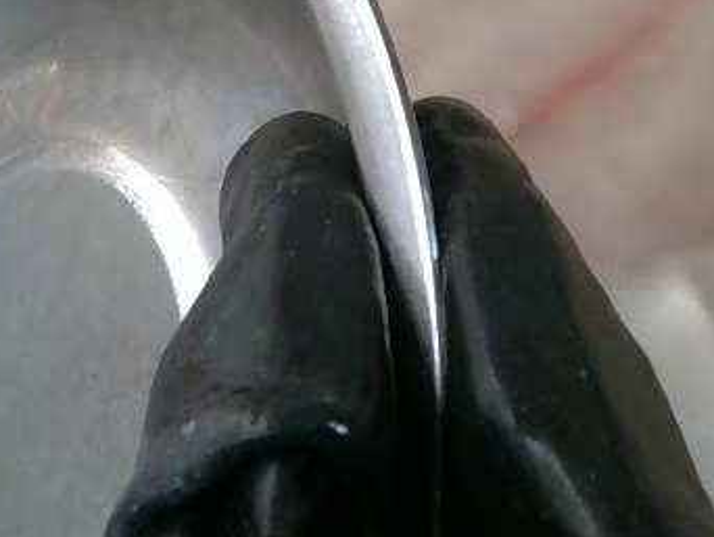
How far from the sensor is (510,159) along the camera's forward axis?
75 millimetres

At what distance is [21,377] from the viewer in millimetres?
145

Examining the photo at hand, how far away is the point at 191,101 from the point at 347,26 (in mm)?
59

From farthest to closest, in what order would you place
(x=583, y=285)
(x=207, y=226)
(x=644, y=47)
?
(x=644, y=47) → (x=207, y=226) → (x=583, y=285)

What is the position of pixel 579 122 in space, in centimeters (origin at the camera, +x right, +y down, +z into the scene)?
(5.7, -3.8, 21.6)

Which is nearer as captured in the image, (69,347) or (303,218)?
(303,218)

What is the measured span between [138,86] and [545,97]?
0.128 metres

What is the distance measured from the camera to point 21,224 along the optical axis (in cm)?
15.5

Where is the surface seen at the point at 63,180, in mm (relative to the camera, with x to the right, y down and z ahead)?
(-52, -16, 149)

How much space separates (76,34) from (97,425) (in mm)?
69

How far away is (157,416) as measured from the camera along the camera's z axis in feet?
0.203

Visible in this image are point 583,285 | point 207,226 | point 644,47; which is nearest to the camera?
point 583,285

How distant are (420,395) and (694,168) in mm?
142

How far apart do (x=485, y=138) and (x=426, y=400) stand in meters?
0.027

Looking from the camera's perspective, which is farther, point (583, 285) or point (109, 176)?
point (109, 176)

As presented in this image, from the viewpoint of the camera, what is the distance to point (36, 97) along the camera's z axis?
15.8cm

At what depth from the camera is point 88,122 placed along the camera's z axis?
14.7 centimetres

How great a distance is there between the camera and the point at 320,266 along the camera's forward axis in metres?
0.062

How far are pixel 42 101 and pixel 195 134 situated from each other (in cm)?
4.6

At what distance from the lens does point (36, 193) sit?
0.154 meters

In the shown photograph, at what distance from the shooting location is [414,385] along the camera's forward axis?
0.064 metres

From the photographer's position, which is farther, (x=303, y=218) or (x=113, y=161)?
(x=113, y=161)

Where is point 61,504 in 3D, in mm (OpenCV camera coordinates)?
(-46, 37, 132)
